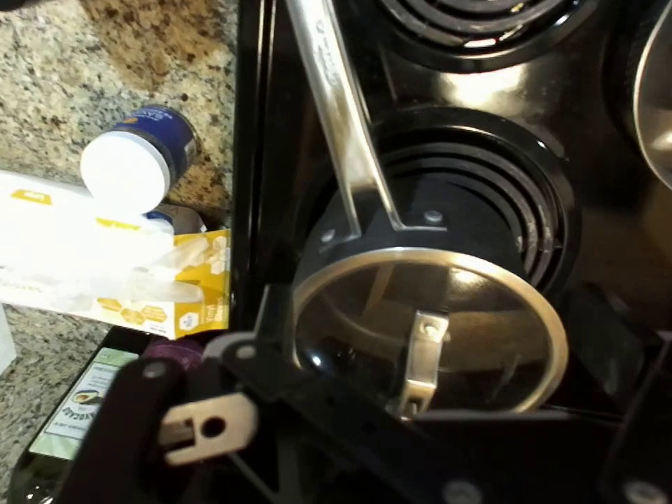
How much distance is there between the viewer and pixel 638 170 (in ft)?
1.282

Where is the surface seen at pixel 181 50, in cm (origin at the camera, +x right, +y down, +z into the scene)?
(-12.5, -16.4, 41.8)

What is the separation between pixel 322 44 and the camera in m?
0.247

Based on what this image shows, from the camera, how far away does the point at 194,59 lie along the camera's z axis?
16.58 inches

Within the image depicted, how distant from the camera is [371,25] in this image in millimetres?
348

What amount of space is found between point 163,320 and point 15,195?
0.560 feet

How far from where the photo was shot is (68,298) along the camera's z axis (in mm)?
490

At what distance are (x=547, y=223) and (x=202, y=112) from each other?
11.75 inches

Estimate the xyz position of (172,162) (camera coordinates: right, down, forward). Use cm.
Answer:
(-12.8, -7.0, 40.4)

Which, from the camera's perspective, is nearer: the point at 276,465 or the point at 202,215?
the point at 276,465

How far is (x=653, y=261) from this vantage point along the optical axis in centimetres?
43.3

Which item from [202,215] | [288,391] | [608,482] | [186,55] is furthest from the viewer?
[202,215]

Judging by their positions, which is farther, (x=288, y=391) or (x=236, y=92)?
(x=236, y=92)

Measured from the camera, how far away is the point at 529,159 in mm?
375

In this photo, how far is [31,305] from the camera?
0.519m

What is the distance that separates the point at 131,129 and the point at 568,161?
33.2 cm

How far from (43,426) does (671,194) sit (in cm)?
57.3

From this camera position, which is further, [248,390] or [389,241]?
[389,241]

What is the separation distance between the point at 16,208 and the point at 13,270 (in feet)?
0.224

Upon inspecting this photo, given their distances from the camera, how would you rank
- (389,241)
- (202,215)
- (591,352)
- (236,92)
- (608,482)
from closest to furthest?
(608,482), (591,352), (389,241), (236,92), (202,215)

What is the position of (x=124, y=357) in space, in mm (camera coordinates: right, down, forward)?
(-225, 113, 549)

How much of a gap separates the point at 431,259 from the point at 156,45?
0.296 m

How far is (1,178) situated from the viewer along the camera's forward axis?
45.6 cm
